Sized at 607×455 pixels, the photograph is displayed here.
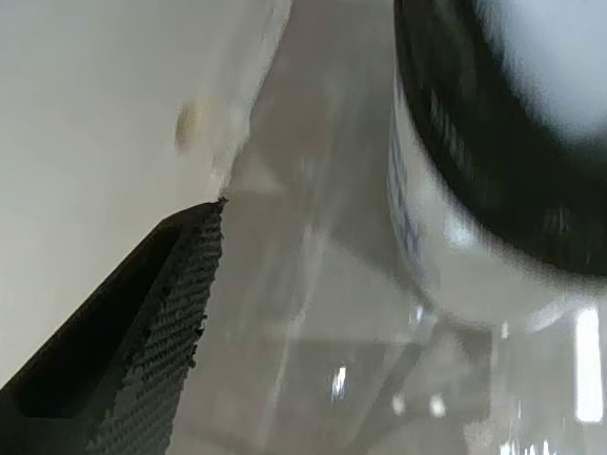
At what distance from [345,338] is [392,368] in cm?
2.0

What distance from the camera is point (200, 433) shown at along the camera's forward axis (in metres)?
0.234

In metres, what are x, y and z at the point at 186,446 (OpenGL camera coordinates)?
(-0.039, -0.074, -0.233)

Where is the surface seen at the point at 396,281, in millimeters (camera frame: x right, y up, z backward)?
(34, -19, -240)

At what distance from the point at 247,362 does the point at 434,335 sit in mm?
66

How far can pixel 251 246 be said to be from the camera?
24.6 centimetres

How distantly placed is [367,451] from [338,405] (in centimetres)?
1.9

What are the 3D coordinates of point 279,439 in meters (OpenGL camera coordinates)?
(-0.007, -0.073, -0.231)

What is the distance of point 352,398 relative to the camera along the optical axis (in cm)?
23.2

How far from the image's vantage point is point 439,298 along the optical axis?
232 mm

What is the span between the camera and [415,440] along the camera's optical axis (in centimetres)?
22.7

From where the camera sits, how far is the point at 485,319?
0.757 feet

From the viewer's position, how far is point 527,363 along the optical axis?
0.231 meters

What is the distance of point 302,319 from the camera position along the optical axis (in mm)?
239

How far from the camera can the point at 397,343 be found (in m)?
0.235
